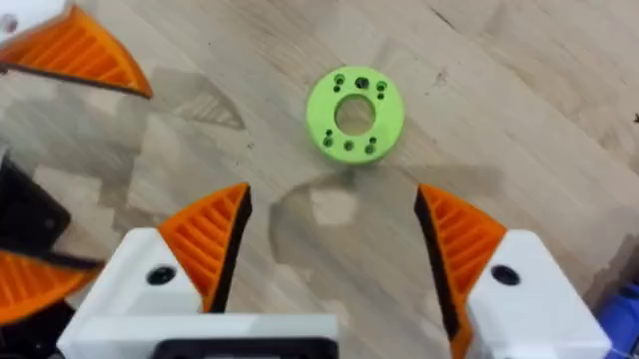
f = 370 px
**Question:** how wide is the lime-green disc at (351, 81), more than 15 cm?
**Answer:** No.

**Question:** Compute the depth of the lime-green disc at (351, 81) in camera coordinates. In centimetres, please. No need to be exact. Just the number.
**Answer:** 33

